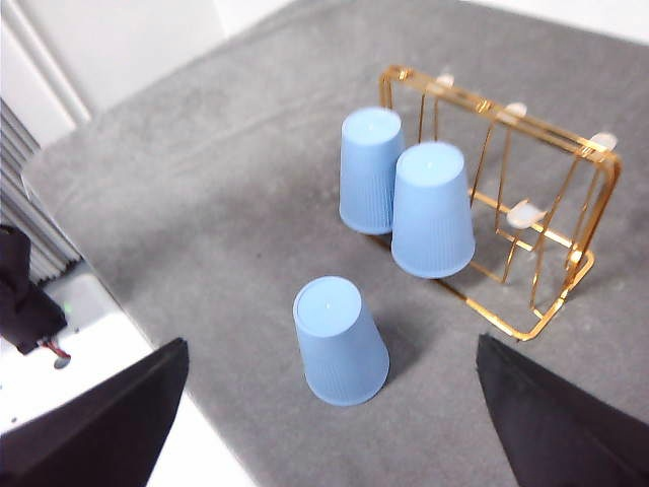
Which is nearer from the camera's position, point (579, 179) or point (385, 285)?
point (385, 285)

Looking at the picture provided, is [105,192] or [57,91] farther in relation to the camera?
[57,91]

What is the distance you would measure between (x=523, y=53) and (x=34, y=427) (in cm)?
79.2

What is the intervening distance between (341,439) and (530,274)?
252 millimetres

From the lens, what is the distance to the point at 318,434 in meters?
0.410

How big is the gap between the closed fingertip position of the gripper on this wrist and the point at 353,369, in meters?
0.268

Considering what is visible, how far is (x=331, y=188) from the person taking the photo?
23.82 inches

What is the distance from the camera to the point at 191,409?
0.446 m

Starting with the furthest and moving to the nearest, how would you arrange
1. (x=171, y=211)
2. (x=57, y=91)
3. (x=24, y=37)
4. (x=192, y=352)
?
(x=57, y=91) > (x=24, y=37) > (x=171, y=211) > (x=192, y=352)

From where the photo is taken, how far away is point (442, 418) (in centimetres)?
40.1

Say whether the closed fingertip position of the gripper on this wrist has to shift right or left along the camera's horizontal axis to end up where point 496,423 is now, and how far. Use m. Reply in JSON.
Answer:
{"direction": "right", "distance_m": 0.039}

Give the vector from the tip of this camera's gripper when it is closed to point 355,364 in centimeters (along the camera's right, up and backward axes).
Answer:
(1.8, -7.1, -25.3)

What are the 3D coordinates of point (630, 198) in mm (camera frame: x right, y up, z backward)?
(331, 49, -512)

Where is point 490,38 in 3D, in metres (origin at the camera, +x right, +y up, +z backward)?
(0.259, 0.335, -0.755)

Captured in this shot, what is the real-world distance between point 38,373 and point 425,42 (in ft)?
2.421

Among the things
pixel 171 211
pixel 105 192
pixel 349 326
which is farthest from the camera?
pixel 105 192

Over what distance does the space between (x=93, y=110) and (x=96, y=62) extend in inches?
5.75

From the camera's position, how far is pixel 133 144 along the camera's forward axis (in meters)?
0.743

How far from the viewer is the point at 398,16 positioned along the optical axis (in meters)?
0.849

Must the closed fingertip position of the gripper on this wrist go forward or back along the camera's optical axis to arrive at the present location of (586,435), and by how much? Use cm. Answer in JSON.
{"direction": "back", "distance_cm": 4.6}

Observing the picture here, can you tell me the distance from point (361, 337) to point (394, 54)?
0.575 meters

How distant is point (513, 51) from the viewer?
2.365ft

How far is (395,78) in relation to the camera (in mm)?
435

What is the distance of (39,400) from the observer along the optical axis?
48.0cm

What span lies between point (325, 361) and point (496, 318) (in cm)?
18.7

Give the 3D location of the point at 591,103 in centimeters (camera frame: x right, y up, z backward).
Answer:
(34.8, 18.6, -61.8)

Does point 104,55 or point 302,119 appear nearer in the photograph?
point 302,119
